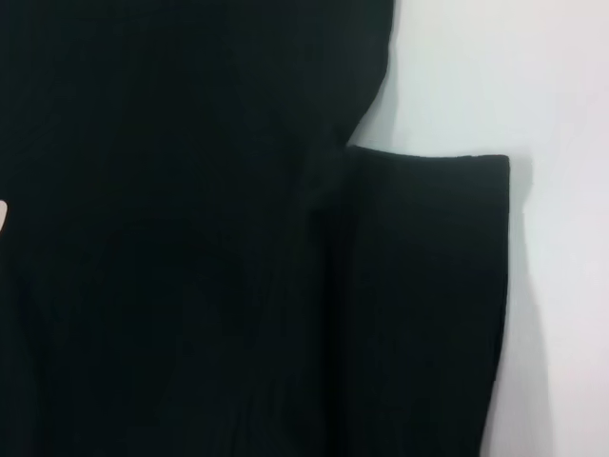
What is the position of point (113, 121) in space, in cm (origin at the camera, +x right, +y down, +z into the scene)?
(-9.9, -5.5, 29.2)

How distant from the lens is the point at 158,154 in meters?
0.278

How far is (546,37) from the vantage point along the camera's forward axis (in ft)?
0.751

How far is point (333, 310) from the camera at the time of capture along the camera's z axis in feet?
0.750

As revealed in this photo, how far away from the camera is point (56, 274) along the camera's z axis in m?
0.276

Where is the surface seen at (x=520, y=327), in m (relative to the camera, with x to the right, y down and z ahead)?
(0.073, 0.034, 0.201)

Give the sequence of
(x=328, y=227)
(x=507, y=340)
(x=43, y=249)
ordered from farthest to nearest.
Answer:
(x=43, y=249) > (x=328, y=227) > (x=507, y=340)

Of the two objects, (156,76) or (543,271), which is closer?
(543,271)

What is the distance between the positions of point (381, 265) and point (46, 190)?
17.6 centimetres

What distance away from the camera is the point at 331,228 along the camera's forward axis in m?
0.236

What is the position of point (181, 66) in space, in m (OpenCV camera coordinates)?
(-0.064, -0.082, 0.288)

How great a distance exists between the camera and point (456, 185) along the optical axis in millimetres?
224

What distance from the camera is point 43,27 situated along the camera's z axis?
32.8 cm

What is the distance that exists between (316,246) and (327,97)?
0.226 feet

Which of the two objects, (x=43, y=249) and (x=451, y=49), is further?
(x=43, y=249)

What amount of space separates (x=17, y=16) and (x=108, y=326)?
20.1 centimetres

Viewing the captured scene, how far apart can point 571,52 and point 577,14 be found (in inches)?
0.67

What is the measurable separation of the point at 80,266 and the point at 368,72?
0.526 feet

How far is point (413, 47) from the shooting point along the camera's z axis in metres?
0.248

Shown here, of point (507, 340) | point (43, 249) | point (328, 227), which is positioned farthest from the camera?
point (43, 249)

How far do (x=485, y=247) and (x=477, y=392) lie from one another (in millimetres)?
52

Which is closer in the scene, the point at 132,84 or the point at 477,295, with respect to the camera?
the point at 477,295

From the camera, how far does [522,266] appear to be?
20.7 centimetres
